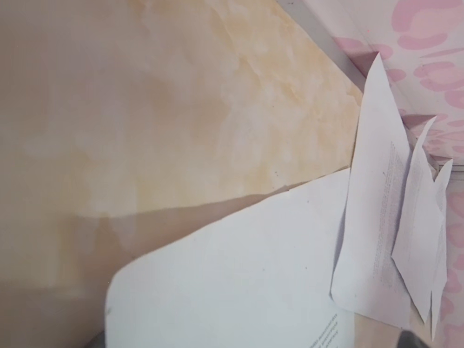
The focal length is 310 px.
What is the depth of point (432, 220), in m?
0.572
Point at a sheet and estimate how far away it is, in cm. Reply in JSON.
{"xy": [231, 336], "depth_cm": 14.6}
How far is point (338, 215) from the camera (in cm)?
23.9
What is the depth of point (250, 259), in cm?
15.5
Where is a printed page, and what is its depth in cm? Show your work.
Pixel: (367, 284)
Edges: (369, 70), (371, 318)
Span in pixels = √((371 − 369)² + (318 − 70)²) = 248 px
True span ≈ 22.4 cm
Distance from the camera = focal length × true span / span in pixels = 310 × 22.4 / 248 = 28.0 cm
